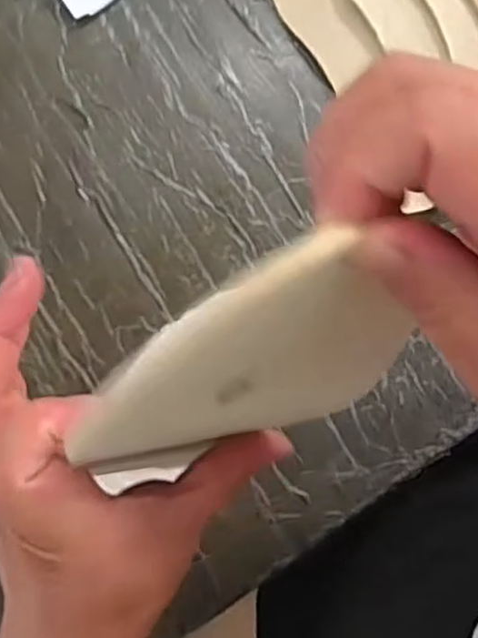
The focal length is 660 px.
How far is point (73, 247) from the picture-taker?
1.728 ft

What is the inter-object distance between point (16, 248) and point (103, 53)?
0.561ft

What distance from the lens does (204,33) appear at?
504 mm

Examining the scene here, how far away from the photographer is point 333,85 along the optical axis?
0.484m

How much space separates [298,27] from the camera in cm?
48.5

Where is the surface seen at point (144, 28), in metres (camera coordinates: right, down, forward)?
(-0.077, -0.237, 0.507)

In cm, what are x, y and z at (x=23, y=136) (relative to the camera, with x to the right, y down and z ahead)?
(-17.3, -15.0, 52.6)

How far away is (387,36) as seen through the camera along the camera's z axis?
45.9 cm

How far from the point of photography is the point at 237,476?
0.281 metres

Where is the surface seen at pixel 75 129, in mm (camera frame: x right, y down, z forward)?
(-130, -155, 520)

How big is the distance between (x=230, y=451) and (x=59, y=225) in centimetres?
30.9

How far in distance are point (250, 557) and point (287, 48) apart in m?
0.382

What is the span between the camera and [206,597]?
522 millimetres

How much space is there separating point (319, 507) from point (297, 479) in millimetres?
25

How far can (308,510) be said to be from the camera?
509 mm

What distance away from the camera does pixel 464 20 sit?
1.451 feet
